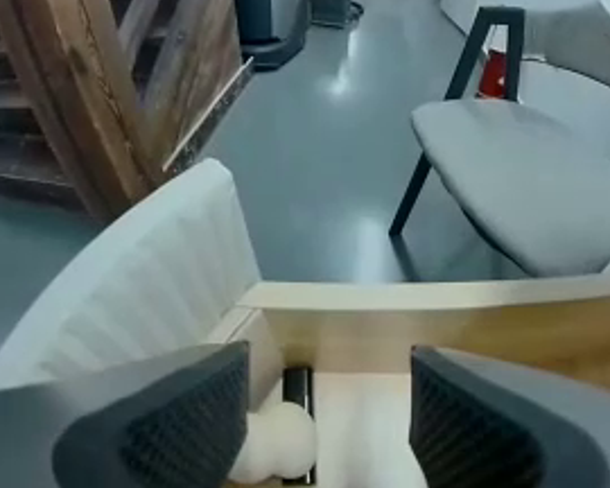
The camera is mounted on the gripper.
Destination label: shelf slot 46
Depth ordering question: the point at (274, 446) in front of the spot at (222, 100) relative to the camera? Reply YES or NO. YES.
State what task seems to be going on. Possibly picking up or placing a small item
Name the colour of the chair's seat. Light grey
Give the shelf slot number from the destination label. The item should go in shelf slot 46.
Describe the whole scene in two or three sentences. Two dark, textured gripper fingers reach over a pale, open box-like container that holds a rounded whitish object and a narrow black item. A white ribbed panel stands on the left side. Behind it are a smooth floor, a chair with dark legs and some wooden beams.
